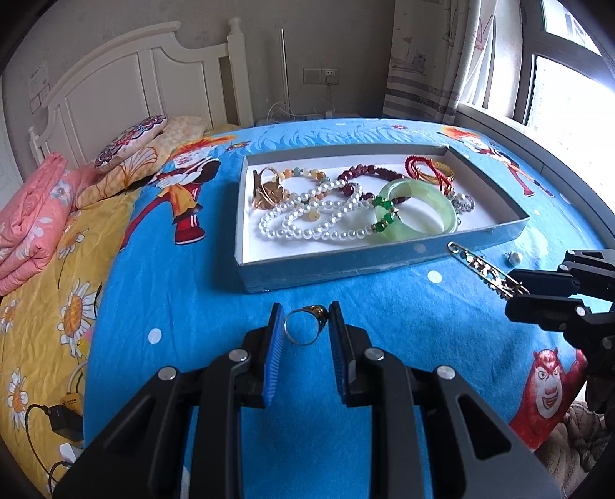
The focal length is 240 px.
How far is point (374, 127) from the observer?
16.24 inches

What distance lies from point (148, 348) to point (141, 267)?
8.7 centimetres

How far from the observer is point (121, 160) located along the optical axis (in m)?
0.630

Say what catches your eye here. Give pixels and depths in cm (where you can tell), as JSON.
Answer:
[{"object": "thin gold ring", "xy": [305, 324]}, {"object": "blue cartoon-print sheet", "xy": [184, 291], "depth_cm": 16.5}, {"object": "shallow grey cardboard tray", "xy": [384, 265], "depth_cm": 16.3}]

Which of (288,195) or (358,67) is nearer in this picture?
(288,195)

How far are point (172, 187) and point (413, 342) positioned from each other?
12.78 inches

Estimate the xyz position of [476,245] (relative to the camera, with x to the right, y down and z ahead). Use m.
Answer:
(0.152, -0.007, 0.173)

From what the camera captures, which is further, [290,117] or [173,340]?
[290,117]

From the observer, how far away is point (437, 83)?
2.023ft

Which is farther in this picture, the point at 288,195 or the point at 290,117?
the point at 290,117

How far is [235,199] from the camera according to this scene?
9.71 inches

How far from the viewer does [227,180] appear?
27.6cm

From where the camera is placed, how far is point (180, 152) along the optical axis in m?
0.374

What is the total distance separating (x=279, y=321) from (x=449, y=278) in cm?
13.7

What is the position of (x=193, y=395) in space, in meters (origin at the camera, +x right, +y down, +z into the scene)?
(-0.039, 0.049, 0.064)

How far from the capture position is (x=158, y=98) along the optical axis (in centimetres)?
78.6

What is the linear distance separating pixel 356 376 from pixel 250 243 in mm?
146

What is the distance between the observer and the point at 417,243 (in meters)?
0.152
